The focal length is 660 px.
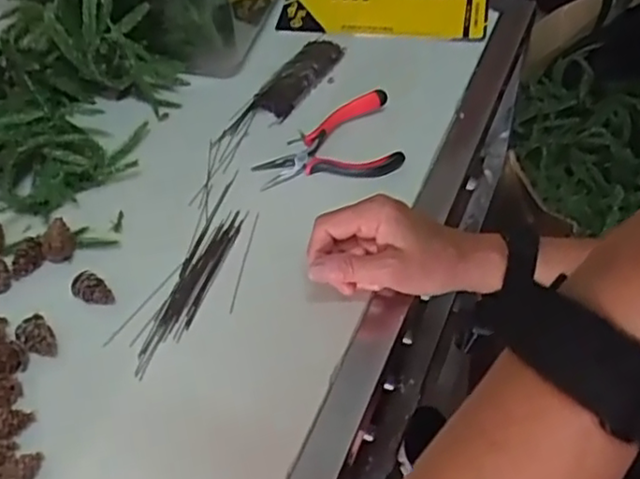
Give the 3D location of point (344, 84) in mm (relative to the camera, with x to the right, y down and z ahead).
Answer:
(25, -153, 649)

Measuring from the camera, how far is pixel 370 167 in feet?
1.860

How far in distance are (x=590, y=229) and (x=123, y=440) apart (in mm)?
714

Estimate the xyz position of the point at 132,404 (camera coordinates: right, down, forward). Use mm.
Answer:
(-134, 118, 468)

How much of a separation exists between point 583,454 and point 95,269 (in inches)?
17.02

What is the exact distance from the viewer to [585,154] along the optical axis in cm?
101.8

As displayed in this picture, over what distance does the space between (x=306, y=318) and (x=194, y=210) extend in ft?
0.489

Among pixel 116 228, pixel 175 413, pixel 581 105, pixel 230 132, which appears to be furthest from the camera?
pixel 581 105

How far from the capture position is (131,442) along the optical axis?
44.9 centimetres

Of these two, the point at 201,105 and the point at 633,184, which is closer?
the point at 201,105

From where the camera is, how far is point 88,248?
552mm

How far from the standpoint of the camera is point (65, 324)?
1.671 ft

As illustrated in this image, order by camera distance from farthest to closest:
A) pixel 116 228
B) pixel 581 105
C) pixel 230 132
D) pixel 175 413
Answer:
pixel 581 105
pixel 230 132
pixel 116 228
pixel 175 413

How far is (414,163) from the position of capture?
0.572m

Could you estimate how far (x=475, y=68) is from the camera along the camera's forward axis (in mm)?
641

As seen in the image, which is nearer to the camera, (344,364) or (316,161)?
(344,364)

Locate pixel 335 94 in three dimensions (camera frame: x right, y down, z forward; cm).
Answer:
(1.5, -14.3, 64.5)

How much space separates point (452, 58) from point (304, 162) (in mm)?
196

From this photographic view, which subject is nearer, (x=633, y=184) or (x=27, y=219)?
(x=27, y=219)

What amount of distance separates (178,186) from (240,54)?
0.170 m

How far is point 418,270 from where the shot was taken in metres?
0.458

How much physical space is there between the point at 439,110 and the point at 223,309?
272 millimetres

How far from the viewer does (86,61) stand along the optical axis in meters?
0.627
